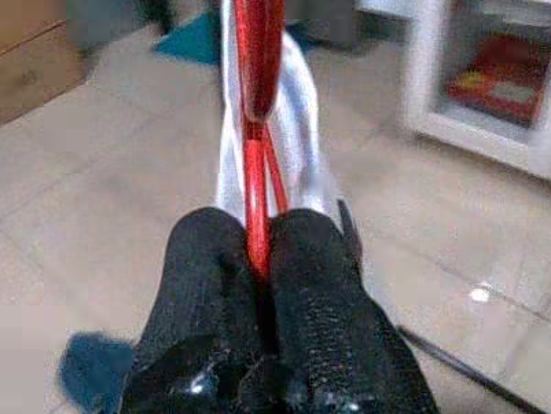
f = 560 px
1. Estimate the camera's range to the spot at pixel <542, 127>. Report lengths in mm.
1094 millimetres
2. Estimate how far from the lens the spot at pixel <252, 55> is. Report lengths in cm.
7.5 centimetres
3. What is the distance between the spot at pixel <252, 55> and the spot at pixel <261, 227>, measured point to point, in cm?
2.9 centimetres
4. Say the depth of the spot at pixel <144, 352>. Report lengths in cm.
6.7 centimetres
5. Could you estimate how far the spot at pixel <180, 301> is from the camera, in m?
0.071 metres
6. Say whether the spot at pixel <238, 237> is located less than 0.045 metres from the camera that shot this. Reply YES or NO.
NO
